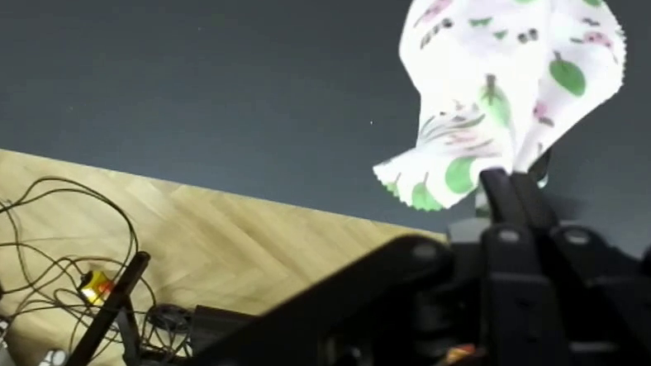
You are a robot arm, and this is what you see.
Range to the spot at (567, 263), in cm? approx. 11.5 cm
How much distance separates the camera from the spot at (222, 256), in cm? approx. 204.6 cm
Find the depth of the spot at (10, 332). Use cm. approx. 270.9 cm
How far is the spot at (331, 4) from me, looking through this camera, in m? approx. 0.480 m
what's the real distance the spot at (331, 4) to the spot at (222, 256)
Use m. approx. 1.645 m
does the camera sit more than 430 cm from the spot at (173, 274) no
